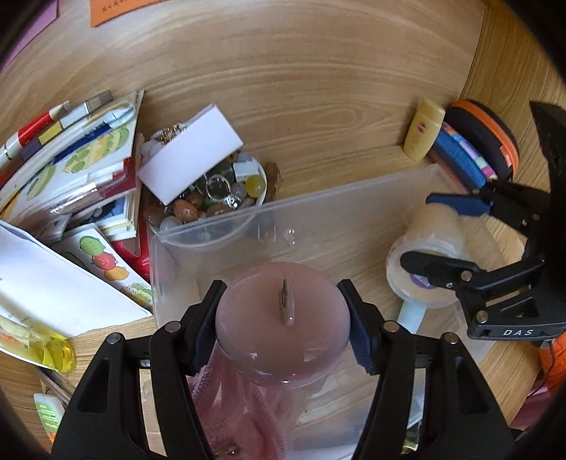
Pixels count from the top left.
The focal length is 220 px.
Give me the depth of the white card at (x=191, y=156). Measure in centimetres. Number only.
12.7
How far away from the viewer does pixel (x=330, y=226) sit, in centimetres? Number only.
18.9
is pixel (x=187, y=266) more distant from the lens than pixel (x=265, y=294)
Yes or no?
Yes.
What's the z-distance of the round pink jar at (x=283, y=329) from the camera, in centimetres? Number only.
7.5
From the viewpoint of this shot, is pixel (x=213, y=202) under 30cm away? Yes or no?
Yes.
